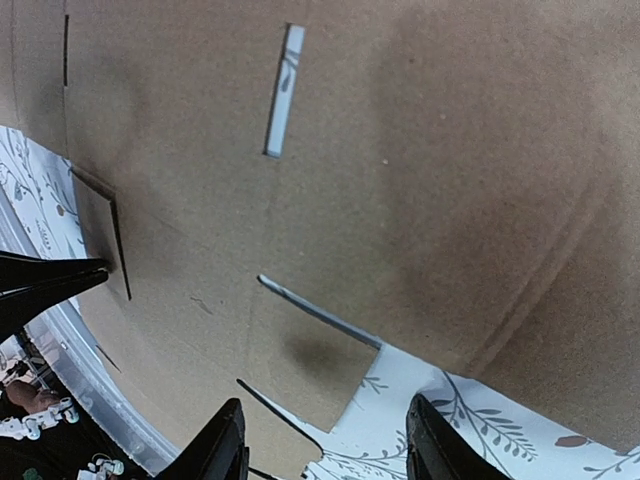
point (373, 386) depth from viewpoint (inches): 3.8
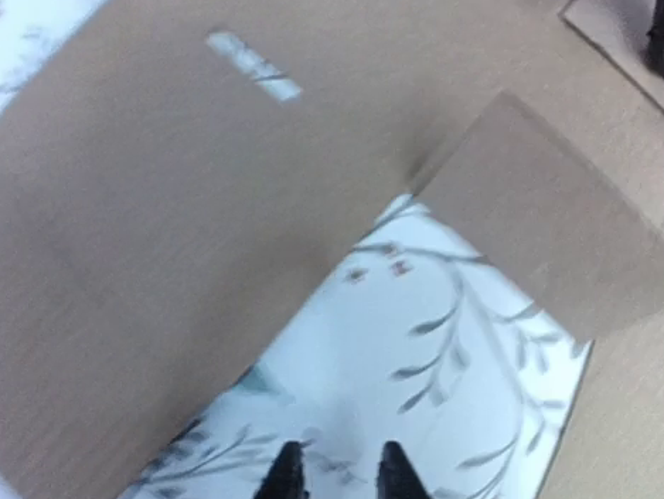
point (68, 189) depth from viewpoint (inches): 4.5
